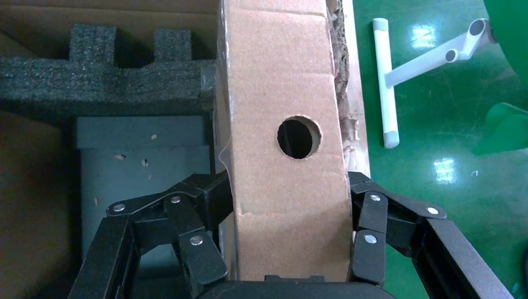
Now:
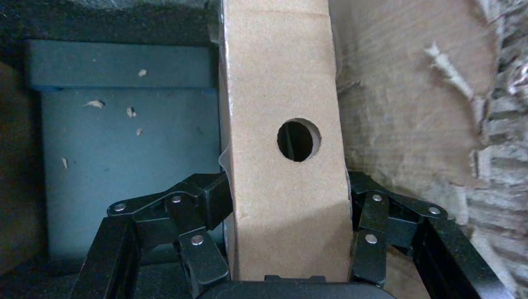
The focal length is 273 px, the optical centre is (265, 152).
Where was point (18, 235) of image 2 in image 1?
[64, 255]
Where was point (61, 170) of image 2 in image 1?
[93, 206]
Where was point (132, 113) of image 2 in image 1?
[146, 163]
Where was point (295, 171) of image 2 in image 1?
moved
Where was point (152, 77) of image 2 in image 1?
[160, 138]
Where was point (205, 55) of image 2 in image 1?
[200, 121]
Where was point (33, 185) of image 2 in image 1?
[73, 218]
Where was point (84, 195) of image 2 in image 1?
hidden
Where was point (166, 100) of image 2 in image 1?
[170, 153]
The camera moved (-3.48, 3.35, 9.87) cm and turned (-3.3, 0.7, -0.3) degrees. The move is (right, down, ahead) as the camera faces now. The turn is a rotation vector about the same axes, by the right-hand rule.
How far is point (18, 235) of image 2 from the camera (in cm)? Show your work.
Same point in image 1: (64, 255)
Lens distortion: small
Corrected for the turn = (64, 255) rotated by (3.3, -0.7, 0.3) degrees = (62, 237)
Parallax in x = 62 - 18 = 44 px
Pixels from centre = 62 - 265 = -203 px
Depth = (focal length * move right - pixels from centre * move ahead) / parallax = (273 * (-3.48) - (-203) * 9.87) / 44 = (-950.04 - (-2003.61)) / 44 = 1053.57 / 44 = 23.9 cm
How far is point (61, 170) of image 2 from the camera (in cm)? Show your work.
Same point in image 1: (93, 206)
Lens distortion: small
Corrected for the turn = (93, 206) rotated by (3.3, -0.7, 0.3) degrees = (90, 189)
Parallax in x = 90 - 61 = 29 px
Pixels from centre = 90 - 265 = -175 px
Depth = (focal length * move right - pixels from centre * move ahead) / parallax = (273 * (-3.48) - (-175) * 9.87) / 29 = (-950.04 - (-1727.25)) / 29 = 777.21 / 29 = 26.8 cm
